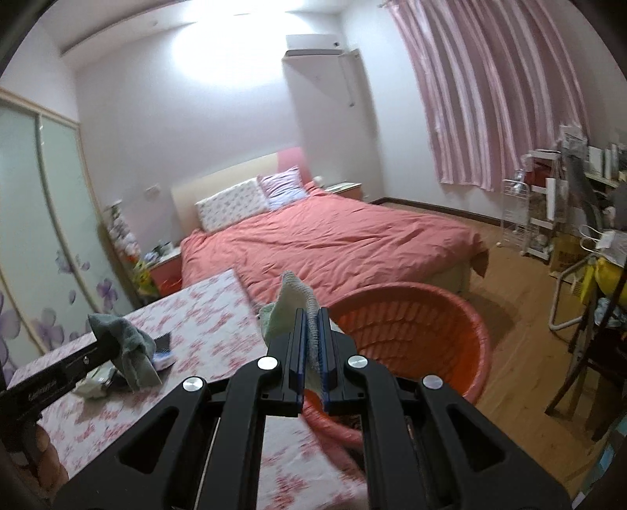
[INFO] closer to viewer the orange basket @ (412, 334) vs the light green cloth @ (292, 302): The light green cloth.
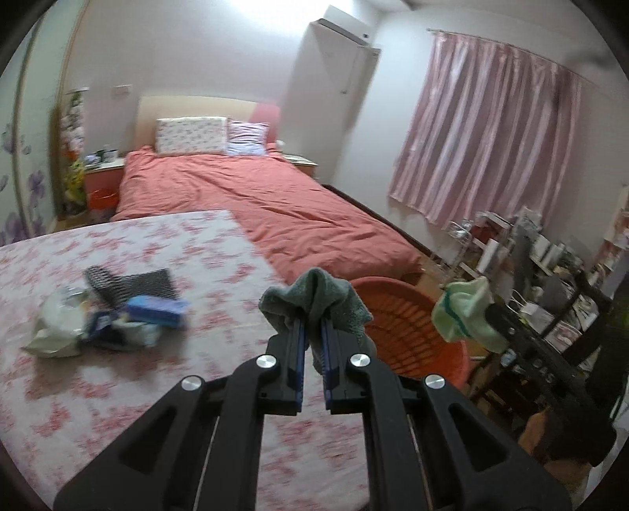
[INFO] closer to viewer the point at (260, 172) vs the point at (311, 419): The point at (311, 419).
